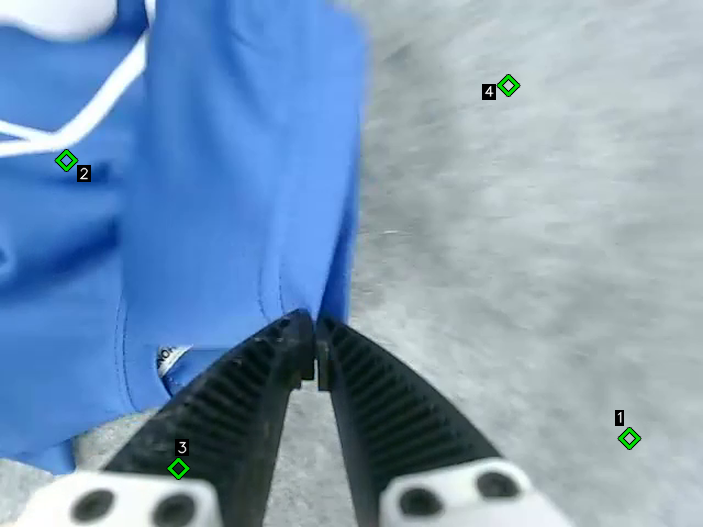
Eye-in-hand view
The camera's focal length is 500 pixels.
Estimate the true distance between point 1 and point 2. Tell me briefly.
distance from point 1 to point 2 is roughly 28.9 centimetres
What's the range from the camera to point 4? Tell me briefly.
The depth of point 4 is 19.5 centimetres.
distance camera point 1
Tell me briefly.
Measured from the camera, point 1 is 25.7 centimetres away.
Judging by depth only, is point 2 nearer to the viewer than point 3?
No
